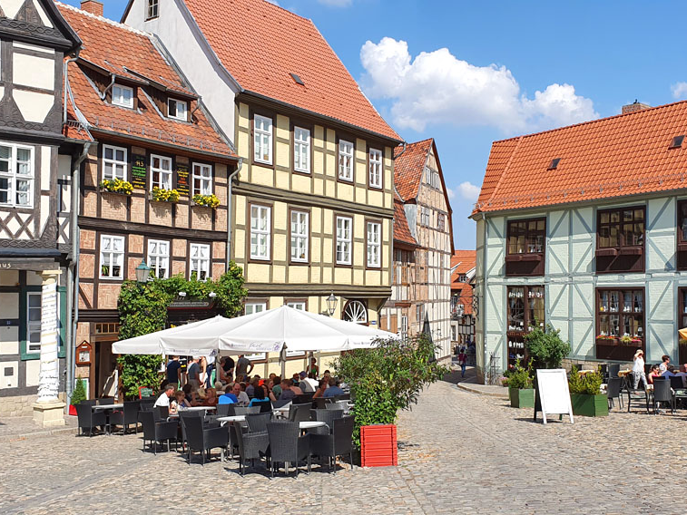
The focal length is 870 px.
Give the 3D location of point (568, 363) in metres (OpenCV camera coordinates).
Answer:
(7.57, 3.56, 28.86)

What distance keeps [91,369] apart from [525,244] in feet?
52.1

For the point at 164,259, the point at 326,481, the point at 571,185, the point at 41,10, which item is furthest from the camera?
the point at 571,185

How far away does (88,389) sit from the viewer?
2170 centimetres

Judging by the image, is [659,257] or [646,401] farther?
[659,257]

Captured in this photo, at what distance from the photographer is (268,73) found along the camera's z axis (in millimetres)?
27764

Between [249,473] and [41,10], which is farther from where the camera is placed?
[41,10]

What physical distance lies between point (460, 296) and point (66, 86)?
4872 centimetres

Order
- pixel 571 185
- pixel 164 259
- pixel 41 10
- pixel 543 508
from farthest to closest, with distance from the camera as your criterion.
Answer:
pixel 571 185, pixel 164 259, pixel 41 10, pixel 543 508

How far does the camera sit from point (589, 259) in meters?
28.5

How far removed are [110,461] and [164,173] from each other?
36.0 ft

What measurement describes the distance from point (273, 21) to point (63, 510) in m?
23.8

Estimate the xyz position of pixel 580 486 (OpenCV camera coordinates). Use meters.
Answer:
(3.09, 3.00, 11.19)

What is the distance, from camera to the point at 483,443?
15.4m

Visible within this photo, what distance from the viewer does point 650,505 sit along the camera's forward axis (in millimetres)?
9961

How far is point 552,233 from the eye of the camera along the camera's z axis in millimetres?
29795

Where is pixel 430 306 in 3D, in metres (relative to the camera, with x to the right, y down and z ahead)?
(4.68, 2.66, 46.58)

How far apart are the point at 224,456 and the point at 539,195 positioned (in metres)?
19.3

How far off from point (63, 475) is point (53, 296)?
731 cm

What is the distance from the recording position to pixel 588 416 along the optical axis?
1922 centimetres

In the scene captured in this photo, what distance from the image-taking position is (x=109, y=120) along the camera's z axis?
22.1 m

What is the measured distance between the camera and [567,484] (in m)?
11.3

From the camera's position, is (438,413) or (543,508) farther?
(438,413)
